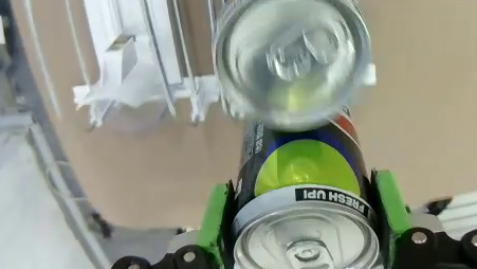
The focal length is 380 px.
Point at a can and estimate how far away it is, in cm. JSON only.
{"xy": [292, 45], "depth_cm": 12.7}
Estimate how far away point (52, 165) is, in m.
1.395
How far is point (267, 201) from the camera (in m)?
0.118
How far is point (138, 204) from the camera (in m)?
0.352
